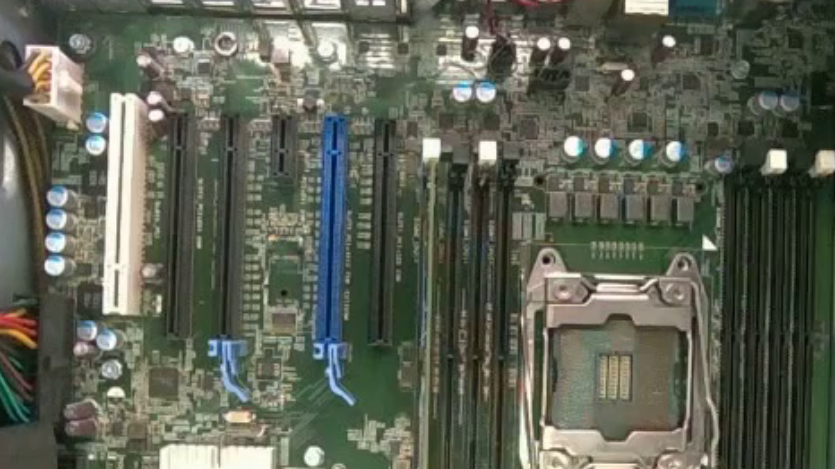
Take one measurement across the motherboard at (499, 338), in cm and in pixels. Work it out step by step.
Physical size ≈ 30.7 cm
Edge pixels: (78, 330), (826, 345)
Size in pixels = √((826 - 78)² + (345 - 330)²) = 748 px
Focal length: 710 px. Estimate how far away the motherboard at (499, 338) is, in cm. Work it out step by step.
Distance from the camera = focal length × physical size / size in pixels = 710 × 30.7 / 748 = 29.1 cm
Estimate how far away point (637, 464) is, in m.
0.288
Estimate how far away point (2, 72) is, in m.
0.235
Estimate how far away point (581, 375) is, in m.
0.289
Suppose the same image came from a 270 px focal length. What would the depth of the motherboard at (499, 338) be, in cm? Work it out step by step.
Distance from the camera = focal length × physical size / size in pixels = 270 × 30.7 / 748 = 11.1 cm
